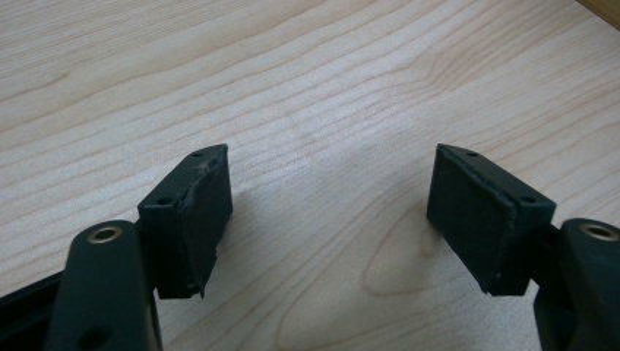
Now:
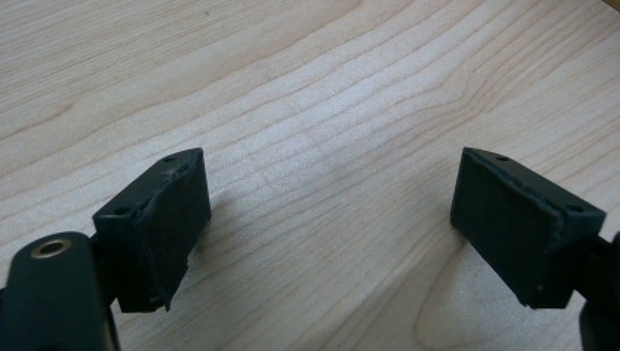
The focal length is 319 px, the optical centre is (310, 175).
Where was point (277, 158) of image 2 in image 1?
[251, 125]
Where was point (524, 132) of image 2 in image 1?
[483, 109]
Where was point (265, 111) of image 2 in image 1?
[243, 84]
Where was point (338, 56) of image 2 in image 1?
[315, 38]
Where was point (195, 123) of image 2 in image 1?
[179, 92]
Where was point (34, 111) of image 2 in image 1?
[34, 78]
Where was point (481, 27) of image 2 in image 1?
[452, 15]
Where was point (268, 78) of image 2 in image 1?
[249, 55]
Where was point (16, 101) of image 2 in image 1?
[18, 68]
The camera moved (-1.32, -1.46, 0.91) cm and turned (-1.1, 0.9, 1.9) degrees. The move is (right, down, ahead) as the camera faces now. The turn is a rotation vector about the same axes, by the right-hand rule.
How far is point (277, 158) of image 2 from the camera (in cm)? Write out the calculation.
Match in image 1: (251, 125)
Lens distortion: small
Corrected for the turn = (251, 125) rotated by (1.1, -0.9, -1.9) degrees = (244, 121)
Disparity in y = 121 − 158 = -37 px
Pixels from centre = 121 − 175 = -54 px
Depth = (focal length × move down − pixels from centre × move ahead) ÷ disparity = (319 × (-1.46) − (-54) × 0.91) ÷ (-37) = (-465.74 − (-49.14)) ÷ (-37) = -416.6 ÷ (-37) = 11.3 cm
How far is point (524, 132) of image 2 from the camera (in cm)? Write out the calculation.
Match in image 1: (483, 109)
Lens distortion: small
Corrected for the turn = (483, 109) rotated by (1.1, -0.9, -1.9) degrees = (475, 98)
Disparity in x = 475 − 524 = -49 px
Pixels from centre = 475 − 310 = 165 px
Depth = (focal length × move right − pixels from centre × move ahead) ÷ disparity = (319 × (-1.32) − 165 × 0.91) ÷ (-49) = (-421.08 − 150.15) ÷ (-49) = -571.23 ÷ (-49) = 11.7 cm
